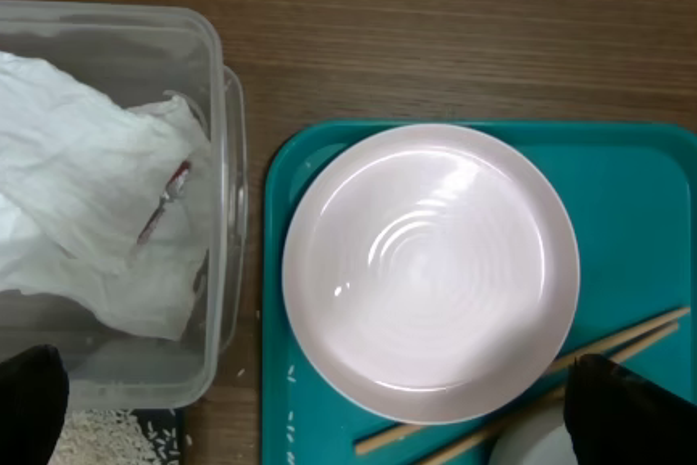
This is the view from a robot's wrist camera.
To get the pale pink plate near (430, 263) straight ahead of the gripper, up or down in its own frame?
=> down
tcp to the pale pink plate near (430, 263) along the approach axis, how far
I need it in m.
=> 0.216
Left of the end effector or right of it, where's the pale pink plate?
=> right
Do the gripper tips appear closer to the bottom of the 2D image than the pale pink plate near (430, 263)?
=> yes
